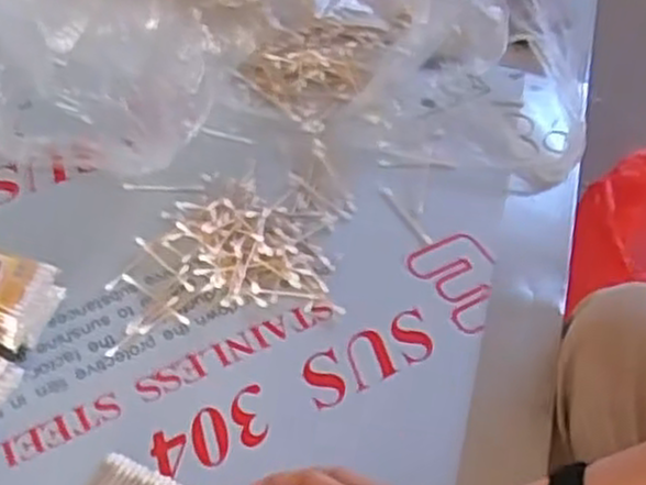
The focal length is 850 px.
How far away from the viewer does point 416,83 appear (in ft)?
2.67

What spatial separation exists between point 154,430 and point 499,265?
316 mm

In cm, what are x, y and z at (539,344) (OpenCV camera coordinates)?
(17.3, 8.1, 66.8)

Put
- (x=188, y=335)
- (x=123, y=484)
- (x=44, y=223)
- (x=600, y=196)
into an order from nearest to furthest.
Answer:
(x=123, y=484)
(x=188, y=335)
(x=44, y=223)
(x=600, y=196)

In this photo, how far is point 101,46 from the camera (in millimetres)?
640

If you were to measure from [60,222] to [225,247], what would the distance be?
15.5 centimetres

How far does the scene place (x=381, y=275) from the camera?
696 millimetres

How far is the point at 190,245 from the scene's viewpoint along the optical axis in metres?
0.69

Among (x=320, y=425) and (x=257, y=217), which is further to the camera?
(x=257, y=217)

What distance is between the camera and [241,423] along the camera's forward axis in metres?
0.61

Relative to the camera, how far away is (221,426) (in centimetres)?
60.7

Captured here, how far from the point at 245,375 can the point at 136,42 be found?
0.870 feet

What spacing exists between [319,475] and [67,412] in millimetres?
199

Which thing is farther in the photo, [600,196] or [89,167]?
[600,196]

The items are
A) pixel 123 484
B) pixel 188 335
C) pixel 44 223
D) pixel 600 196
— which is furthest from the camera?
pixel 600 196

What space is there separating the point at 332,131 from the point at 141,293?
236 millimetres

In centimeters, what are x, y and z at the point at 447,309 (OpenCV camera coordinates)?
(10.1, 5.4, 68.2)

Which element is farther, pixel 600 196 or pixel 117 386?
pixel 600 196

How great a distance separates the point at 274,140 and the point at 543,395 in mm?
329

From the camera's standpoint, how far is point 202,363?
0.64 meters

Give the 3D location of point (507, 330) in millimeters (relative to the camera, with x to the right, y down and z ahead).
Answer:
(148, 71, 674)

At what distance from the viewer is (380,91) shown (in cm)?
82.1

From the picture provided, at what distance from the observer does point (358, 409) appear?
625 mm
